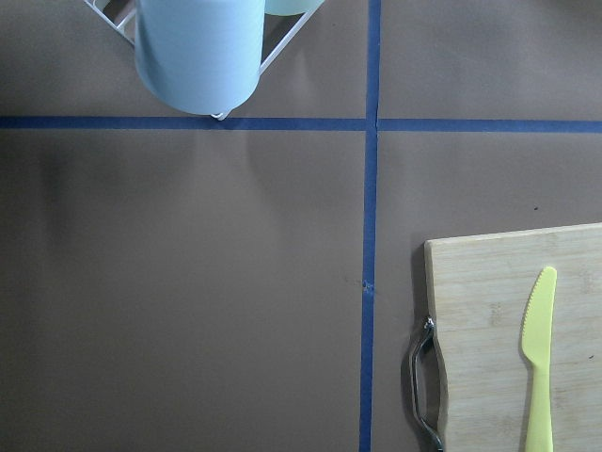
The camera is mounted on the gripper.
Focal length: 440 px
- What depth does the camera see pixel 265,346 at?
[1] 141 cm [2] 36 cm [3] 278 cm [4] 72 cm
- 2
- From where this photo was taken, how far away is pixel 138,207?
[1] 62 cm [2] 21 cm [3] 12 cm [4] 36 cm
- 4
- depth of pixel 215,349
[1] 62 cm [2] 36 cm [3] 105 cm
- 2
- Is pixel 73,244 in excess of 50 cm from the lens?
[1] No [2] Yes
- 1
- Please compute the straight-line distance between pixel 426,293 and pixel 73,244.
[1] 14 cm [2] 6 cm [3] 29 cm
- 3
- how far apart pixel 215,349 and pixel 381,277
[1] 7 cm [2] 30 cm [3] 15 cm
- 3
